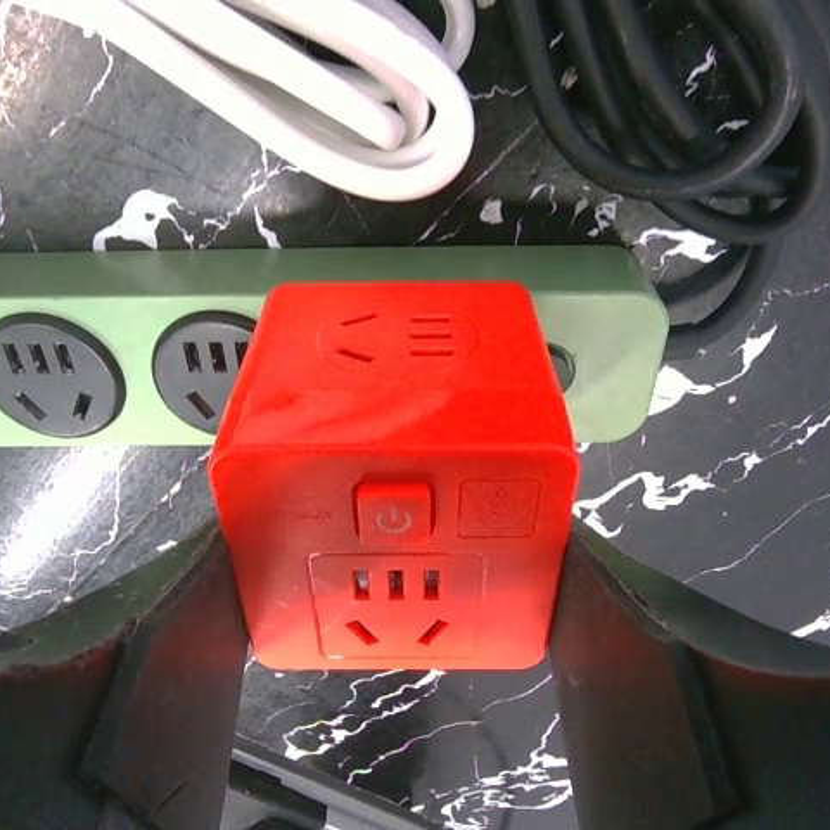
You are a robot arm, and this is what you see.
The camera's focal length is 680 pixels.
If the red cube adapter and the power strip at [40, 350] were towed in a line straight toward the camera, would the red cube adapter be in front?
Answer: Yes
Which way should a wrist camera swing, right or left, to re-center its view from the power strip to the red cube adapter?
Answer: Right
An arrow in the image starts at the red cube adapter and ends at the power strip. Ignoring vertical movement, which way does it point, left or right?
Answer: Left
